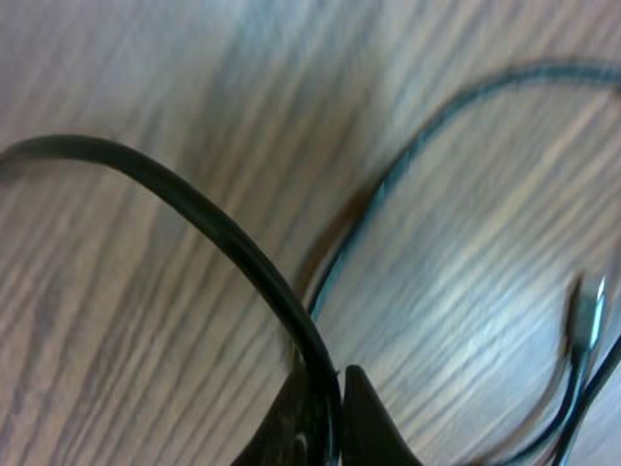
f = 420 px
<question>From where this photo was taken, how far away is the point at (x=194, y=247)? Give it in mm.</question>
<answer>155 millimetres.</answer>
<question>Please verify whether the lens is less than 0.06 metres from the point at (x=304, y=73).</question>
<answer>No.</answer>
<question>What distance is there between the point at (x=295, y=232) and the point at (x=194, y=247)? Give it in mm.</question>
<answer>37 millimetres.</answer>
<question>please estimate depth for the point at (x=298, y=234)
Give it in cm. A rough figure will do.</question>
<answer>16 centimetres.</answer>
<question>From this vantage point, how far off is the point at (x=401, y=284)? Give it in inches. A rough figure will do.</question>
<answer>6 inches.</answer>
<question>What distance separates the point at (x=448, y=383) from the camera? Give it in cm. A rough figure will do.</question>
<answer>18 centimetres.</answer>
